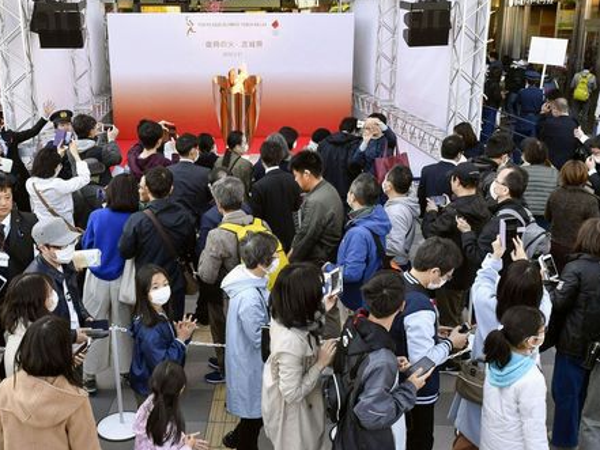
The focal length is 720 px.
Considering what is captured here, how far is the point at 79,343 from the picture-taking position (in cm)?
362

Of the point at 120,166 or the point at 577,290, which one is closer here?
the point at 577,290

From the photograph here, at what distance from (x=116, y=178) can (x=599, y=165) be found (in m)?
4.48

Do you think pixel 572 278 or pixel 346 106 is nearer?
pixel 572 278

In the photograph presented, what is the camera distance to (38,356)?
104 inches

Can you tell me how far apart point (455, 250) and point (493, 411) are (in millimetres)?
774

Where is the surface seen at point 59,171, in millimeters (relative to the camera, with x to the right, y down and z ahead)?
(-2031, -450, 5965)

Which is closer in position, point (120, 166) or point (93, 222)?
point (93, 222)

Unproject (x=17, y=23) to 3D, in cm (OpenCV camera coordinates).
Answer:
(-367, -262, 922)

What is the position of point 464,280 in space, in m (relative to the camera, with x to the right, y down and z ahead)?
(1.18, 0.40, 5.27)

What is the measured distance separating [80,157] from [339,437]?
185 inches

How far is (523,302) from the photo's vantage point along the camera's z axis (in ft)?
12.4

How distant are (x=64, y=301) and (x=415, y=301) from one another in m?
2.01

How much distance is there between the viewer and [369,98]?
14.2 meters

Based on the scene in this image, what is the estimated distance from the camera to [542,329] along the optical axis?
3.31 m

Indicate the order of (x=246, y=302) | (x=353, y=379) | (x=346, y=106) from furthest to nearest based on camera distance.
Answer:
(x=346, y=106) → (x=246, y=302) → (x=353, y=379)

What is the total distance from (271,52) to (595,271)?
1034 centimetres

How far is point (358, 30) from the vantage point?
15.3 m

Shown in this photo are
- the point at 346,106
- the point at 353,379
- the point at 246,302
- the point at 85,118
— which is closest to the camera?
the point at 353,379

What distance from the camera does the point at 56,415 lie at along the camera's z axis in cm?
265

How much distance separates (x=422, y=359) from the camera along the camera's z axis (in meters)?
3.27

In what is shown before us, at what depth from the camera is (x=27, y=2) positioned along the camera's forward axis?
9.62 meters

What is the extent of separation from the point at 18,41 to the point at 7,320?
694 cm
